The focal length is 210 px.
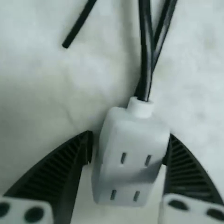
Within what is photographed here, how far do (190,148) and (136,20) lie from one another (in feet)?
0.297

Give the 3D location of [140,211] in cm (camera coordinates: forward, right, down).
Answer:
(17.2, 2.3, 8.1)

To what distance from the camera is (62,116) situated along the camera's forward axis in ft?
0.425

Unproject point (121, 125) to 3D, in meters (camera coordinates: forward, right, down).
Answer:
(0.106, 0.005, 0.007)

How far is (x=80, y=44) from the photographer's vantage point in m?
0.111

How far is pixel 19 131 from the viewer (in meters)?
0.133

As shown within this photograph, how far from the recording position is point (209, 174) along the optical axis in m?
0.158

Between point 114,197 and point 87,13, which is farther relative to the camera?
point 114,197

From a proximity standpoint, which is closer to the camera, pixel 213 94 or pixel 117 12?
pixel 117 12

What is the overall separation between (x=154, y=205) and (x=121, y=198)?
0.191 ft

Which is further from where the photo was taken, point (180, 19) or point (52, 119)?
point (52, 119)

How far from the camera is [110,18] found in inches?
4.18

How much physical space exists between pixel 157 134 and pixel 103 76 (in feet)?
0.144

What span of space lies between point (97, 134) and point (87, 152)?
0.064 ft

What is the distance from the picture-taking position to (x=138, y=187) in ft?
0.399

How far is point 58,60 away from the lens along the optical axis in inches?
4.50

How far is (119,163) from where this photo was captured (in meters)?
0.114

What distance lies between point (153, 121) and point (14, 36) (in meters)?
0.085

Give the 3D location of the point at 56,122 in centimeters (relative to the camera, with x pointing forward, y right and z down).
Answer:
(13.1, -3.5, 0.7)

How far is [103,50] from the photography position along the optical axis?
0.114 meters

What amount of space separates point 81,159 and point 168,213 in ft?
0.178
